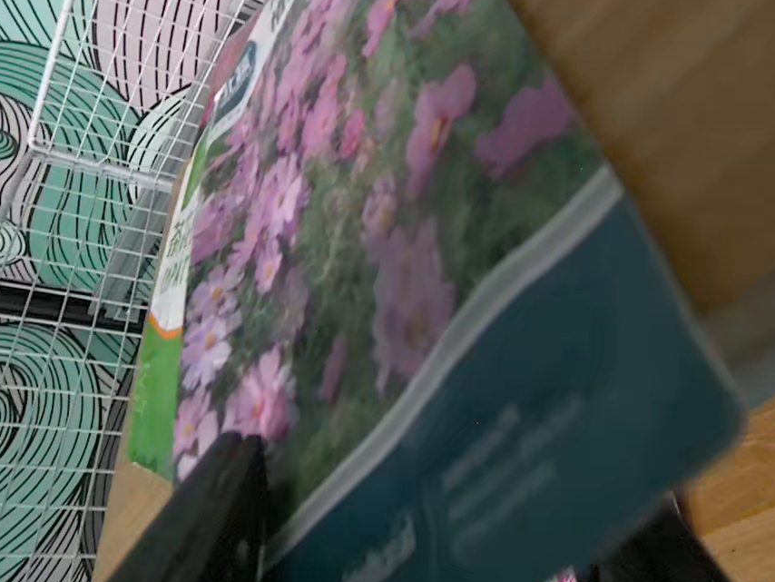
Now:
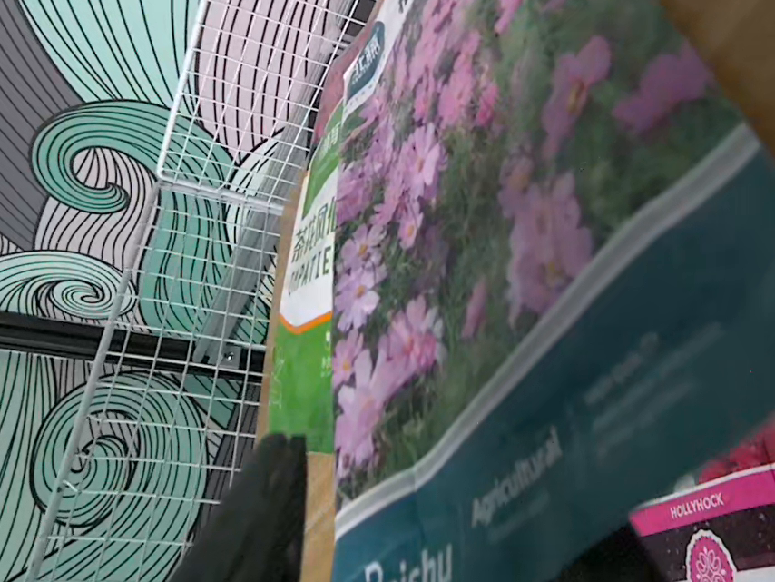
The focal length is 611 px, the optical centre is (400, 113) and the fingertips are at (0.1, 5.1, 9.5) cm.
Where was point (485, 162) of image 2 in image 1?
[348, 199]
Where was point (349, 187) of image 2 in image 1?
[208, 222]
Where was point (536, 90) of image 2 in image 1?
[401, 122]
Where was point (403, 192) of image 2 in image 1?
[262, 229]
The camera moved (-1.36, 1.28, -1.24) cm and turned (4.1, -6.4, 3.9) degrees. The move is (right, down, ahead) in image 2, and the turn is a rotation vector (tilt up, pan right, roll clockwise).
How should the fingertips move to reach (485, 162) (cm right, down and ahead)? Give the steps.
In image 1: (348, 199)
Lens distortion: small
Corrected for the turn = (348, 199) rotated by (-4.1, 6.4, -3.9) degrees = (424, 245)
Disparity in y = 245 − 162 = 83 px
Pixels from centre = 245 − 113 = 132 px
Depth = (focal length × move down − pixels from centre × move ahead) ÷ disparity = (611 × 1.28 − 132 × (-1.24)) ÷ 83 = (782.08 − (-163.68)) ÷ 83 = 945.76 ÷ 83 = 11.4 cm
Right of the camera = (x − centre x) × depth ÷ focal length = (485 − 400) × 11.4 ÷ 611 = 1.6 cm
Down from the camera = (y − centre y) × depth ÷ focal length = (162 − 113) × 11.4 ÷ 611 = 0.9 cm
From the fingertips = (right, down, depth) − fingertips = (1.6, 0.9, 11.4) − (0.1, 5.1, 9.5) = (1.5, -4.2, 1.9) cm
If I closed now, would that point be between the fingertips? no
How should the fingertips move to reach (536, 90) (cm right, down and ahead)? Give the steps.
In image 1: (401, 122)
Lens distortion: small
Corrected for the turn = (401, 122) rotated by (-4.1, 6.4, -3.9) degrees = (472, 164)
Disparity in y = 164 − 90 = 74 px
Pixels from centre = 164 − 113 = 51 px
Depth = (focal length × move down − pixels from centre × move ahead) ÷ disparity = (611 × 1.28 − 51 × (-1.24)) ÷ 74 = (782.08 − (-63.24)) ÷ 74 = 845.32 ÷ 74 = 11.4 cm
Right of the camera = (x − centre x) × depth ÷ focal length = (536 − 400) × 11.4 ÷ 611 = 2.5 cm
Down from the camera = (y − centre y) × depth ÷ focal length = (90 − 113) × 11.4 ÷ 611 = -0.4 cm
From the fingertips = (right, down, depth) − fingertips = (2.5, -0.4, 11.4) − (0.1, 5.1, 9.5) = (2.4, -5.5, 1.9) cm
If I closed now, would that point be between the fingertips? no
